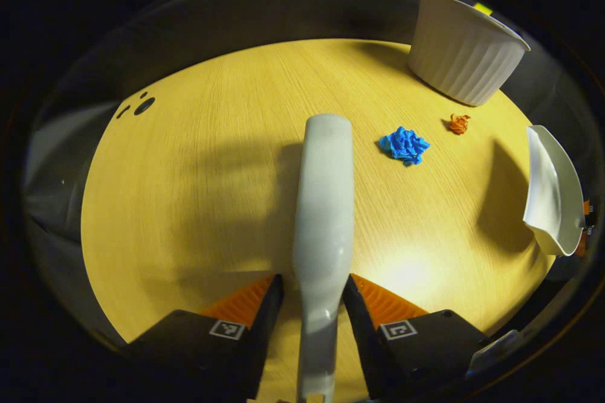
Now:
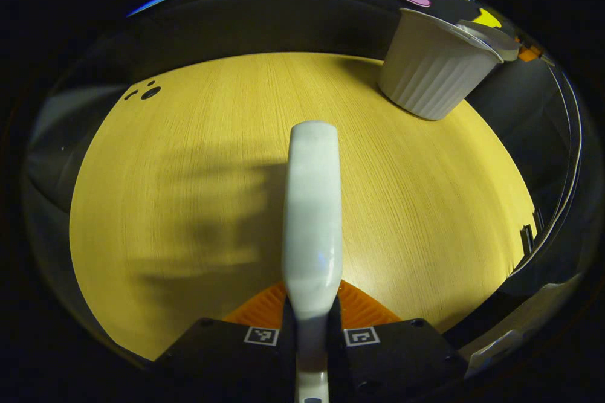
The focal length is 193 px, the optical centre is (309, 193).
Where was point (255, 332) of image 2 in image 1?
on the gripper
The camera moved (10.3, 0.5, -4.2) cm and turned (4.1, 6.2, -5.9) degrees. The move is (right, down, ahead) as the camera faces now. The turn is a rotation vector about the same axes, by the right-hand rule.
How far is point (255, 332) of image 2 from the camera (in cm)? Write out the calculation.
In image 1: it moves with the camera, so can't triangulate
Depth ≈ 6.4 cm
